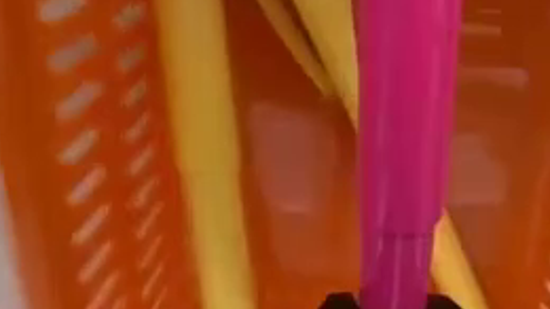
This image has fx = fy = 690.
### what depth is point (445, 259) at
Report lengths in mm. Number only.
155

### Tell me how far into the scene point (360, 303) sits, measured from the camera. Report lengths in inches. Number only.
3.8

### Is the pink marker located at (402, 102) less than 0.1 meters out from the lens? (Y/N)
Y

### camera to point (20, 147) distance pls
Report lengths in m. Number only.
0.101

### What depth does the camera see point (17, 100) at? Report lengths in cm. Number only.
9.9

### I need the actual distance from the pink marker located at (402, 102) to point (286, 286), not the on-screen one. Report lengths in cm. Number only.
9.8

